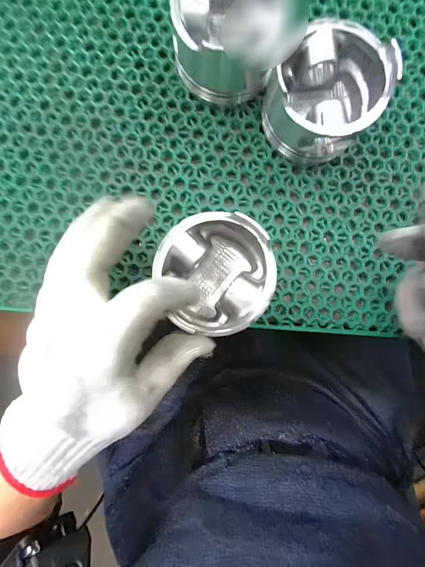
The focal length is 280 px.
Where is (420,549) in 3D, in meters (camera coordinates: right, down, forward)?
(0.140, 0.180, 0.189)

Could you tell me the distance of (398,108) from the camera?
0.232 meters

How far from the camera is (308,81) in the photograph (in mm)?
207

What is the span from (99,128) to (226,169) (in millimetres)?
107

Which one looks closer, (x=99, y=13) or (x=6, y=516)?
(x=6, y=516)

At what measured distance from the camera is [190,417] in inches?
12.72

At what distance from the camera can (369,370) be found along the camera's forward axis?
40.3 centimetres

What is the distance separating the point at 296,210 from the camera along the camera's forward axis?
0.229 metres

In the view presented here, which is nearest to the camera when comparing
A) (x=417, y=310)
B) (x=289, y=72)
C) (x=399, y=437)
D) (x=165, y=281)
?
(x=165, y=281)

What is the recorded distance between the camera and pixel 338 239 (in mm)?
229

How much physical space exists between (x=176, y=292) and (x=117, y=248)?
0.130ft

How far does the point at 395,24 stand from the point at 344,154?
12.0 cm

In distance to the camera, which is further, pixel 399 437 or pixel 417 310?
pixel 399 437

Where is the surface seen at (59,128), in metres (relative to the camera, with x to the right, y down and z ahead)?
(-0.122, -0.124, 0.223)

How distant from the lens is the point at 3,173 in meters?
0.221

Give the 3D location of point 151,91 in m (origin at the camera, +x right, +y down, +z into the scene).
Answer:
(-0.049, -0.156, 0.227)

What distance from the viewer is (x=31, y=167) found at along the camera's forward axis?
0.223 meters

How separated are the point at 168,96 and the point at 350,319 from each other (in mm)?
232

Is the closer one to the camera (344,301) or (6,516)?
(6,516)

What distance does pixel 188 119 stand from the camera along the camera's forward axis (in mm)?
227

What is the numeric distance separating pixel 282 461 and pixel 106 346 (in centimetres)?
19.1

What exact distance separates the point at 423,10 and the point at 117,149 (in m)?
0.282

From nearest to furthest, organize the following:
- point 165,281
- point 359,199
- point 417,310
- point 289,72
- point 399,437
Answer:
1. point 165,281
2. point 417,310
3. point 289,72
4. point 359,199
5. point 399,437
